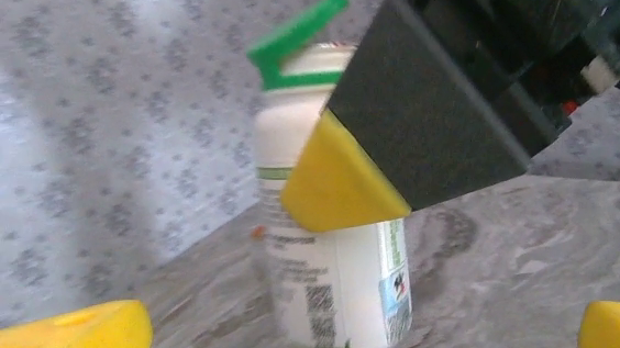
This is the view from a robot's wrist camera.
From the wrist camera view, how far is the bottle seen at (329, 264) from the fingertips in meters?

About 0.045 m from the bottle seen at (329, 264).

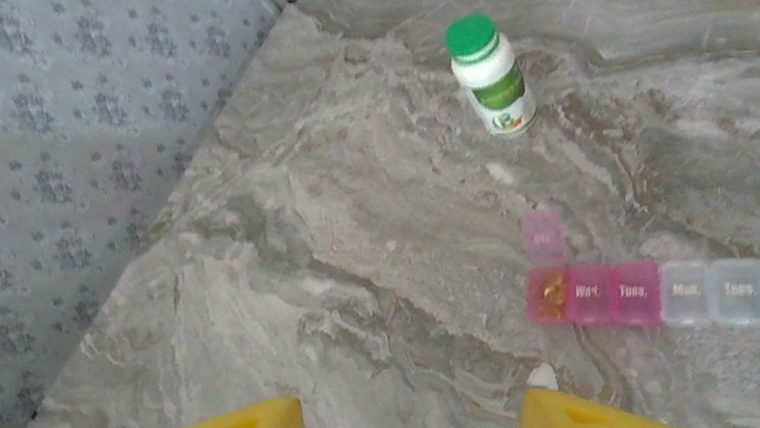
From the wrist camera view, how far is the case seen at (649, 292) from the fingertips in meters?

About 0.294 m from the case seen at (649, 292).

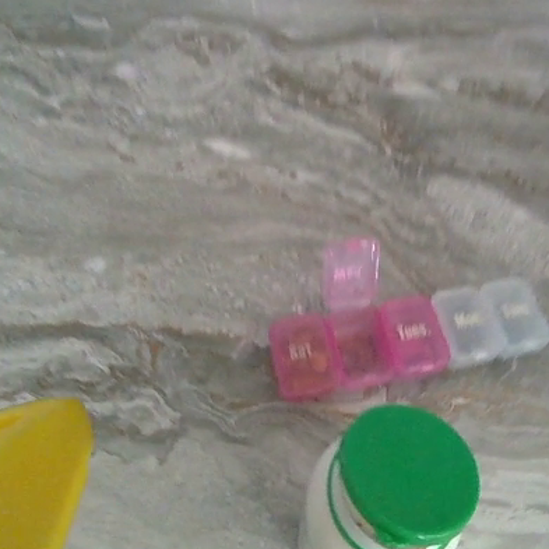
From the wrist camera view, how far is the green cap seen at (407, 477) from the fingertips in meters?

About 0.064 m from the green cap seen at (407, 477).

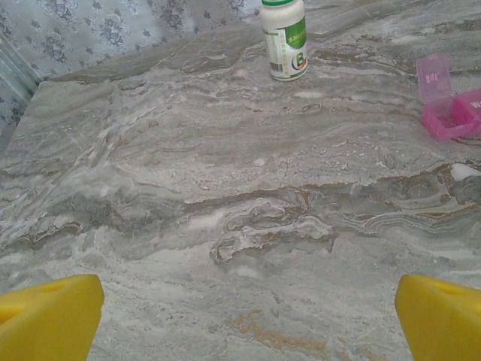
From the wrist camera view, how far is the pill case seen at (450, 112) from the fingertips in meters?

About 0.274 m from the pill case.

